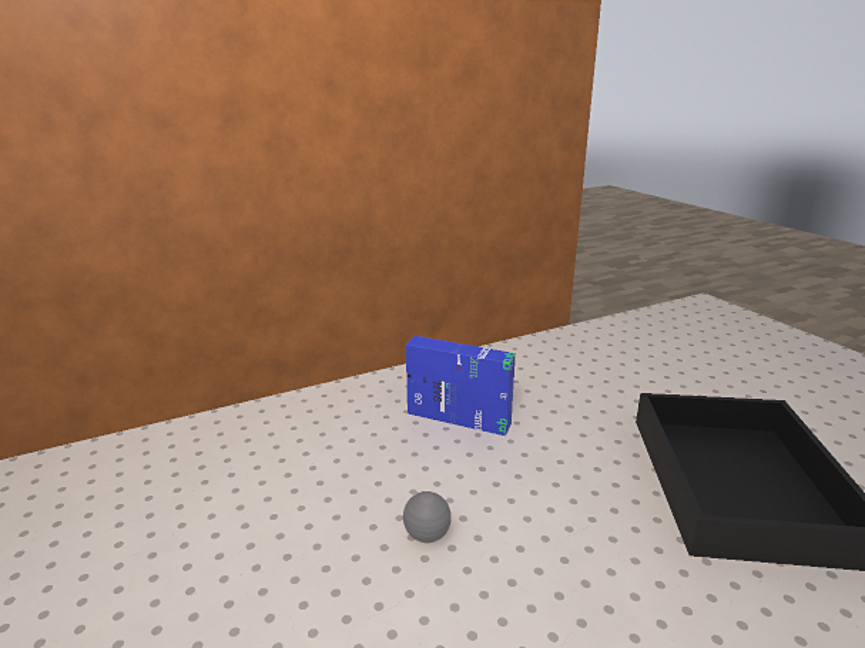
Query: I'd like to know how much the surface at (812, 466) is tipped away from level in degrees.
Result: 89°
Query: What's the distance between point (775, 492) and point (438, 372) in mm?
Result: 351 mm
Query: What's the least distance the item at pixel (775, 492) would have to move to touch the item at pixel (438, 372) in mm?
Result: 144 mm
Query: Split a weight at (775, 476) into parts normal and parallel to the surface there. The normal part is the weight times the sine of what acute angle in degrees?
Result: 90°
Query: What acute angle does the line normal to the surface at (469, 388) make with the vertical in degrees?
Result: 90°
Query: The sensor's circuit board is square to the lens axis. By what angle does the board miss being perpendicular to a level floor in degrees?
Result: 25°
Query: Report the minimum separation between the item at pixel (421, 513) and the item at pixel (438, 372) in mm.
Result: 149 mm
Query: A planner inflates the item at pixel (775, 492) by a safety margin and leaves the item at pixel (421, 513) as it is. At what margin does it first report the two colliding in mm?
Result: 202 mm
